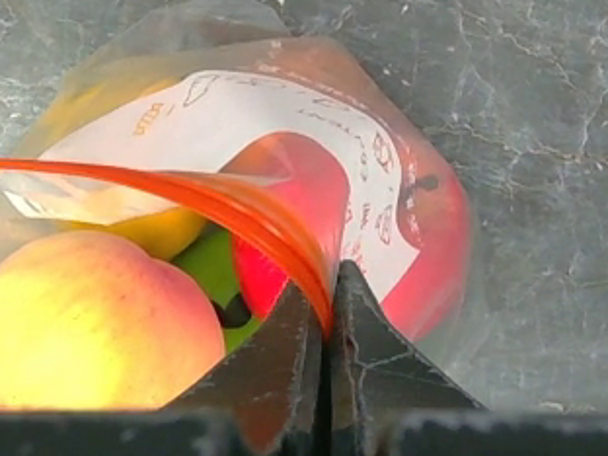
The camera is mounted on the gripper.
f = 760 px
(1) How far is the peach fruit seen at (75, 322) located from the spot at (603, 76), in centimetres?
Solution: distance from the peach fruit seen at (75, 322) to the spot at (603, 76) is roughly 28.7 cm
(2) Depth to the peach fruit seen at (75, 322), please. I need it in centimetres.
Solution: The peach fruit seen at (75, 322) lies at roughly 21.8 cm from the camera.
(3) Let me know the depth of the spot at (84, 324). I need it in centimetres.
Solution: The range from the camera to the spot at (84, 324) is 21.7 cm.
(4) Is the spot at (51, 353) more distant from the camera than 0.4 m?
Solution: No.
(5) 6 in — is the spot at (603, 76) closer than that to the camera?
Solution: No.
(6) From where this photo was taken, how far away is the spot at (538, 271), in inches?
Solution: The camera sees the spot at (538, 271) at a depth of 15.1 in.
